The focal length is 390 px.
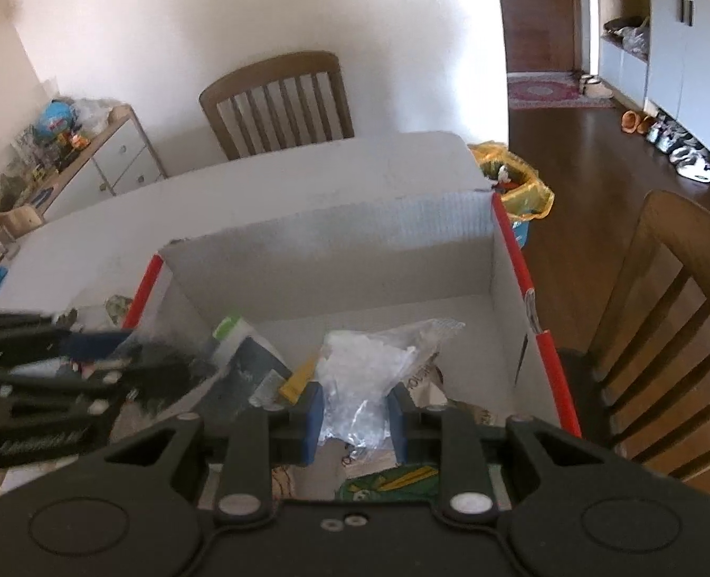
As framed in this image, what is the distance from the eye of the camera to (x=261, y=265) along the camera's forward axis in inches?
12.74

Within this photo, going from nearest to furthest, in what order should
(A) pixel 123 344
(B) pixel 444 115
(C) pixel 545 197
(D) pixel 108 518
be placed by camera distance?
(D) pixel 108 518 < (A) pixel 123 344 < (C) pixel 545 197 < (B) pixel 444 115

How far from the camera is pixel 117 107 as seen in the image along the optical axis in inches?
45.03

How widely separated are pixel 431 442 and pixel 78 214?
0.92m

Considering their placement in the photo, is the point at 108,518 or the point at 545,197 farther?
the point at 545,197

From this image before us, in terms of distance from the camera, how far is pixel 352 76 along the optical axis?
1.14m

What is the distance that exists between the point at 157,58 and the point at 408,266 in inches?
50.25

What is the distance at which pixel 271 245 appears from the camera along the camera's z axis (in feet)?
1.01

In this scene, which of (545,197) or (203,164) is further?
(203,164)

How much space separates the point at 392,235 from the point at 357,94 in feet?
3.54

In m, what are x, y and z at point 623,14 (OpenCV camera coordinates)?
(1.889, -1.965, 1.774)

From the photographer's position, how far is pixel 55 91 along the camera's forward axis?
1.05m

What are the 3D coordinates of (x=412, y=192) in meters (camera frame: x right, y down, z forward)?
(0.069, -0.117, 0.465)

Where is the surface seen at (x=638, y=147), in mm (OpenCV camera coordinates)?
(1591, -811, 1688)

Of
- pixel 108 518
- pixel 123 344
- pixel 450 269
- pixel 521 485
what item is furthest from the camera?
pixel 450 269

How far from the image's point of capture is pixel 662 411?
0.40 metres

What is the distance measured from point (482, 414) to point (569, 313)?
3.653ft

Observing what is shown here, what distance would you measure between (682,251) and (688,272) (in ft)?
0.10

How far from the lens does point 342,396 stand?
0.13 metres

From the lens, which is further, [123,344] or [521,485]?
[123,344]

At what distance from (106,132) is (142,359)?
130.5 cm

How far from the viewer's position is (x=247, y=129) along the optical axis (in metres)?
1.20

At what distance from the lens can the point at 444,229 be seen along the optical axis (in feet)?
0.96
